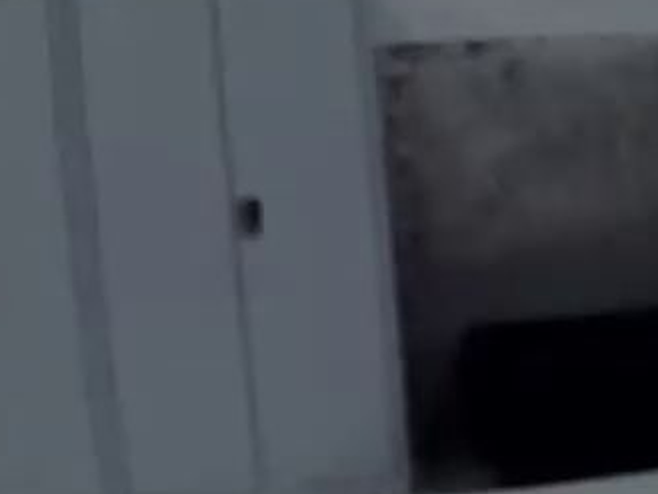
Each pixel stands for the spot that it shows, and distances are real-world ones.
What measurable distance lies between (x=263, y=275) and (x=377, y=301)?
1.227ft

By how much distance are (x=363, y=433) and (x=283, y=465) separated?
0.938ft

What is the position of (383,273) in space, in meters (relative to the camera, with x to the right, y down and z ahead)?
(0.172, 0.083, 3.552)

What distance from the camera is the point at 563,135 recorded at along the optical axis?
13.356ft

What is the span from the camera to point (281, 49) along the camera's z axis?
3.486 m

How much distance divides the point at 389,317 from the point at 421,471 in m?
0.713

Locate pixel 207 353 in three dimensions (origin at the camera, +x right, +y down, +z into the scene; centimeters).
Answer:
(-39.6, 34.3, 358.2)

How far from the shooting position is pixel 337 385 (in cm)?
359.2

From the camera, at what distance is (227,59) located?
3.489m

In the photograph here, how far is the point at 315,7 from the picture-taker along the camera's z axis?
347.5 cm

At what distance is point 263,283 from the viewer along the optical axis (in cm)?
355.7

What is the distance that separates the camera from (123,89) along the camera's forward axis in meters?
3.499

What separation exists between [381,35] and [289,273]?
1.043m

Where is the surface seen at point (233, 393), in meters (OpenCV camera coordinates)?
(-0.313, 0.475, 3.595)

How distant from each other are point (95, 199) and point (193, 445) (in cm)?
87.5

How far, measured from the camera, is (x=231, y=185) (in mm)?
3526

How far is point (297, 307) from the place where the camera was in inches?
140.35

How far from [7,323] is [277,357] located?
913 mm
